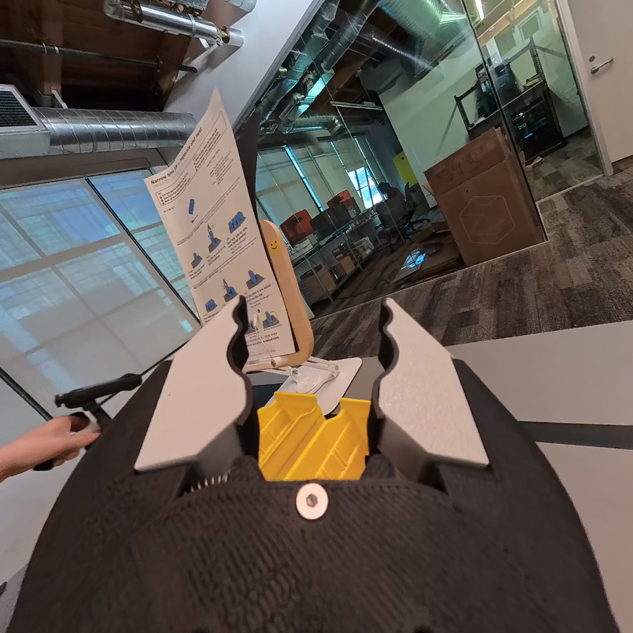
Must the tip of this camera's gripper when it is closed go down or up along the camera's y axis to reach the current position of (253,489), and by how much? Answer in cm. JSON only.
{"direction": "down", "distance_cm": 4.7}

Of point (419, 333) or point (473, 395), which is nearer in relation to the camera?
point (473, 395)

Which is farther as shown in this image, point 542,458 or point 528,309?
point 528,309

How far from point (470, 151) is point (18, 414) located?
4107 millimetres

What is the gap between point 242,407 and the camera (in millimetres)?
73

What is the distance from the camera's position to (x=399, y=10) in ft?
11.016

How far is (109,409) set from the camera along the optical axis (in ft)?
8.109

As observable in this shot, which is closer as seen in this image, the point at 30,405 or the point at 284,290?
the point at 284,290

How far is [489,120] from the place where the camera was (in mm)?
4977

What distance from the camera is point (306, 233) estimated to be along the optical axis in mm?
4347

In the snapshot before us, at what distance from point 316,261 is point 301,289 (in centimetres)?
75.4

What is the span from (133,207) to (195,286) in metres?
3.373

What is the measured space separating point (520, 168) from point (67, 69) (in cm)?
393.9

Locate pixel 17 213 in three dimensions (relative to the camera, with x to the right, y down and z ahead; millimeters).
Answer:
(-2720, -941, 2417)

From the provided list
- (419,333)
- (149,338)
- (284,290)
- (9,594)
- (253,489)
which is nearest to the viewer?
(253,489)

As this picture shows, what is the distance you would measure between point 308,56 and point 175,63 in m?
1.421

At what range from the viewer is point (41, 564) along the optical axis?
4.6 cm

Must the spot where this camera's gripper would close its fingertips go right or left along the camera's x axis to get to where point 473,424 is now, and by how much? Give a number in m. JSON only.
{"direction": "right", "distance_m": 0.042}

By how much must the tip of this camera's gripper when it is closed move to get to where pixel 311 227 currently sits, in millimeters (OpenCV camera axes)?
(-88, -1463, 4243)

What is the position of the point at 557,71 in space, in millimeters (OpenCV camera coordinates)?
(3549, -3608, 3914)

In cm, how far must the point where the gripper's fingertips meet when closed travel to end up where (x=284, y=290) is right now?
25.7

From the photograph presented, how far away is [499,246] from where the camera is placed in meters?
2.253

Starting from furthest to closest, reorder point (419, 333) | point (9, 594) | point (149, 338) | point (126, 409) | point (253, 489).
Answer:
point (149, 338)
point (9, 594)
point (419, 333)
point (126, 409)
point (253, 489)

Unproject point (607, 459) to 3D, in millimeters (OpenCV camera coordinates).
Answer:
(238, 117, 218)

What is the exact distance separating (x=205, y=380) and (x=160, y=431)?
0.71 inches

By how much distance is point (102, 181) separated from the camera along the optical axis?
295.2 centimetres

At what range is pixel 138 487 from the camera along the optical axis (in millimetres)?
56
